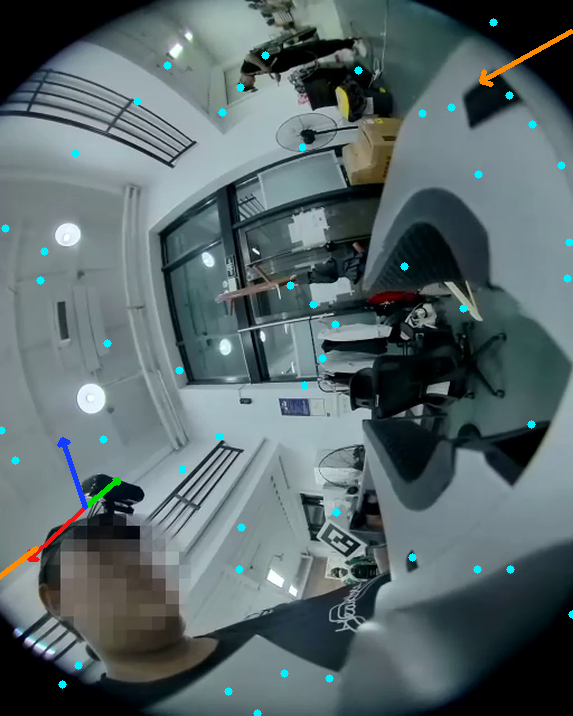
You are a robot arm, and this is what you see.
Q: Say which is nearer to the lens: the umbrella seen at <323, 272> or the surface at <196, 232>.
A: The umbrella seen at <323, 272>.
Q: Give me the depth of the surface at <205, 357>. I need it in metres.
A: 3.15 metres.
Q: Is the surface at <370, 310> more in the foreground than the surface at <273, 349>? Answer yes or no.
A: Yes.
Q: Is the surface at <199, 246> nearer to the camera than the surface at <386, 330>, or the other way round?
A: The surface at <386, 330>.
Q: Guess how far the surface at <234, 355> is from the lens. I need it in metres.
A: 2.91 metres.
